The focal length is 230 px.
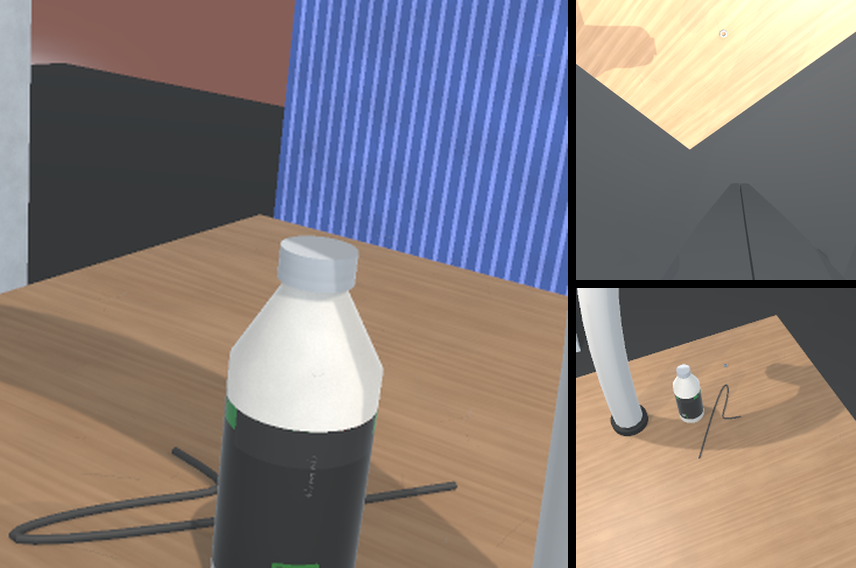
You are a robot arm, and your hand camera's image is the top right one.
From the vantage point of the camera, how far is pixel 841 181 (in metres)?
1.492

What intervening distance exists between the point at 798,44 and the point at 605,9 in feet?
0.950

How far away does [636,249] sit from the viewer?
2172 mm

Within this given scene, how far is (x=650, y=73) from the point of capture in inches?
15.37

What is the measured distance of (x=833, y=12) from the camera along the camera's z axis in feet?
1.060

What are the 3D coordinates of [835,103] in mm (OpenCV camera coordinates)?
(591, -180, 1116)

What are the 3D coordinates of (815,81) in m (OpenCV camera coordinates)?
(0.460, -0.272, 1.042)

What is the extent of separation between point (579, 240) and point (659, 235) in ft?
2.405

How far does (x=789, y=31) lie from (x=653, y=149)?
112.8 cm

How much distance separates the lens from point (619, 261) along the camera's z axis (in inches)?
92.84

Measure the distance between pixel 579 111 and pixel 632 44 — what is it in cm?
99.4

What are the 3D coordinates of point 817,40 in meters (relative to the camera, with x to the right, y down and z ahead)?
(0.157, -0.154, 0.348)

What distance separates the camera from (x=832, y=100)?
110.6 centimetres

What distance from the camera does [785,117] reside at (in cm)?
117.6

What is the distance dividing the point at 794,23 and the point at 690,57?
16.6cm

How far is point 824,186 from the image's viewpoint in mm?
1534

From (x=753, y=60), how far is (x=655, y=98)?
0.185 m

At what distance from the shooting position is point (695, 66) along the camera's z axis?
37.9cm
